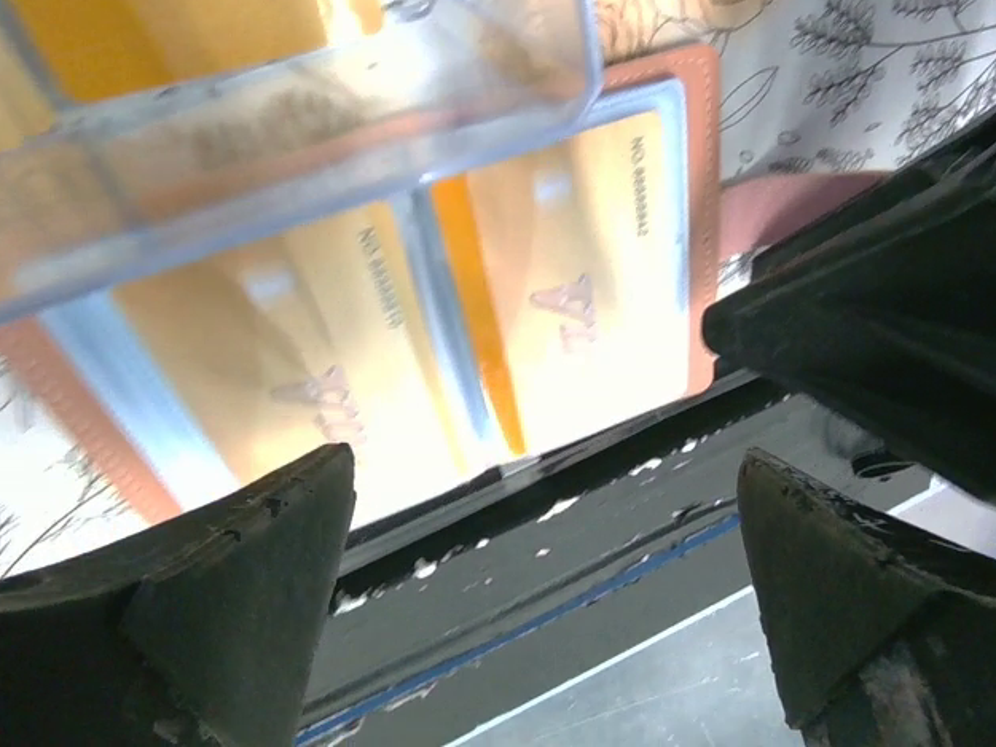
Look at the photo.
Is the yellow VIP credit card at pixel (281, 325) left or right of the gripper, and by how much?
Probably 5.8 cm to the left.

what's the forward distance to the yellow VIP credit card at pixel (281, 325) from the fingertips along the approach axis
Looks like 2.5 cm.

